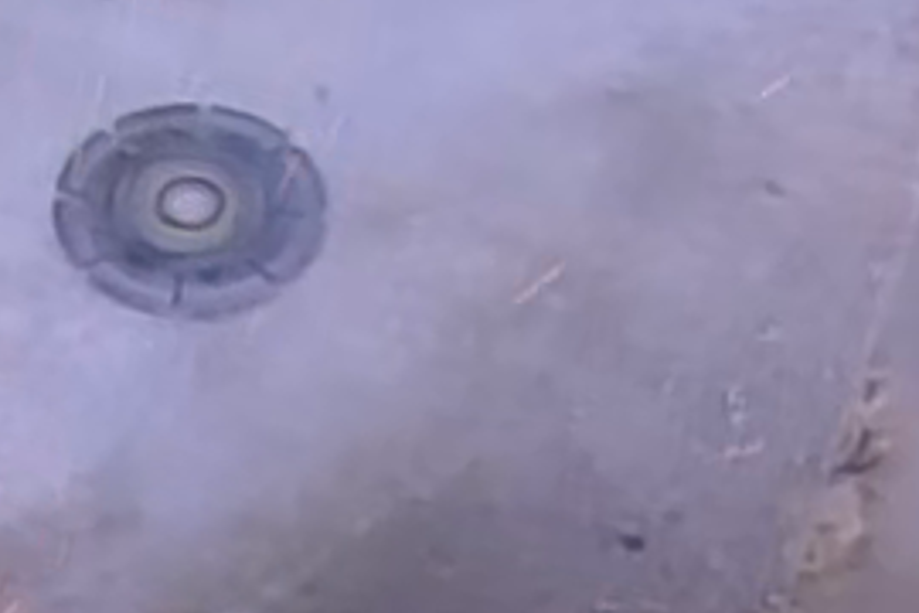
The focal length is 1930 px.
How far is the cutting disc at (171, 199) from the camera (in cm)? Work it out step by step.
Opposite edges: (51, 212), (327, 212)
True span ≈ 11.0 cm
Span in pixels = 327 - 51 = 276 px
Distance = focal length × true span / span in pixels = 1930 × 11.0 / 276 = 76.9 cm
